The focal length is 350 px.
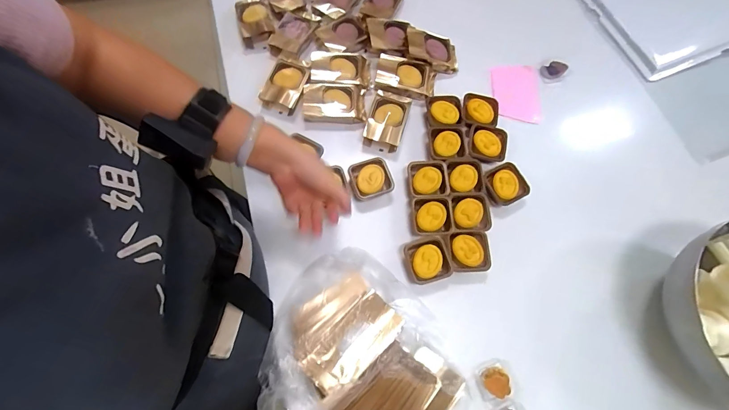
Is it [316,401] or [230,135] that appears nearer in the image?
[230,135]

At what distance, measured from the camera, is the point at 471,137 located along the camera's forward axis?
0.633 metres

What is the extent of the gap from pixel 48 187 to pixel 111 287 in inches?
2.72

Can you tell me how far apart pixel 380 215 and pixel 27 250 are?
0.437 metres

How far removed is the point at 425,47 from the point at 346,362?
57.4 cm

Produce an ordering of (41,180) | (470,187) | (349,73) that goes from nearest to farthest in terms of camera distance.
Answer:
1. (41,180)
2. (470,187)
3. (349,73)

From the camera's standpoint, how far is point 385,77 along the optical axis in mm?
649

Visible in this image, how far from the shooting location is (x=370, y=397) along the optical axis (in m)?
0.442

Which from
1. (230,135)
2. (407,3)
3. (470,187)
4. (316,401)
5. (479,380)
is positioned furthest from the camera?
(407,3)

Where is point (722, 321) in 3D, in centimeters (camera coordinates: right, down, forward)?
(48.9, 15.9, 47.5)

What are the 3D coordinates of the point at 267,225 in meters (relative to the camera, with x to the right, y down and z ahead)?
(-0.154, 0.033, 0.552)

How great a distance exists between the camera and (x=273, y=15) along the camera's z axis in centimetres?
71.3

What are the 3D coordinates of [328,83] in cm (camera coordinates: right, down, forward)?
(-6.6, -22.0, 62.9)

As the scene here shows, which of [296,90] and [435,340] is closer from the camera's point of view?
[435,340]

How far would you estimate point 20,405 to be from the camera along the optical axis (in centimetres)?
16.4

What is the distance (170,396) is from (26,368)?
0.321 feet

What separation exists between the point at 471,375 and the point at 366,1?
2.370ft

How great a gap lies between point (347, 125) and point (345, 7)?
0.276 meters

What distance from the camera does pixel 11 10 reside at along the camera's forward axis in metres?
0.258

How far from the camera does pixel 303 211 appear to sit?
1.581ft

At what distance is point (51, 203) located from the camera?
20.1 centimetres

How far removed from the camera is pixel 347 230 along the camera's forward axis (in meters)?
0.553

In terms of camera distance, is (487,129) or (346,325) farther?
(487,129)
